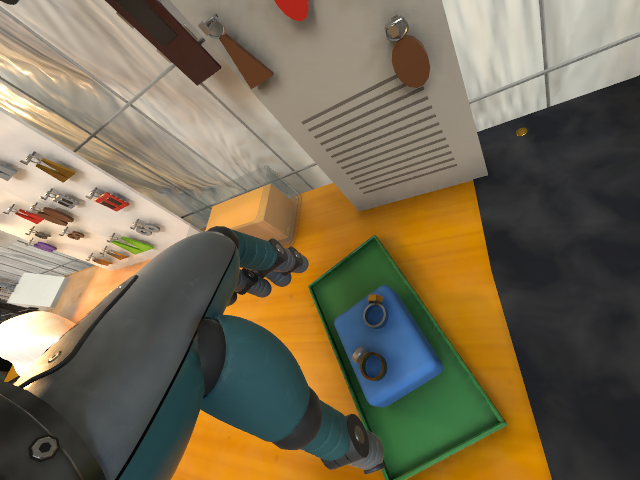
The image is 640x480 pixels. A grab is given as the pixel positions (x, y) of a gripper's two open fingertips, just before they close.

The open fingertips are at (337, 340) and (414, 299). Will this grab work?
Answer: Yes

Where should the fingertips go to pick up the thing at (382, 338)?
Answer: [[347, 368], [426, 315]]

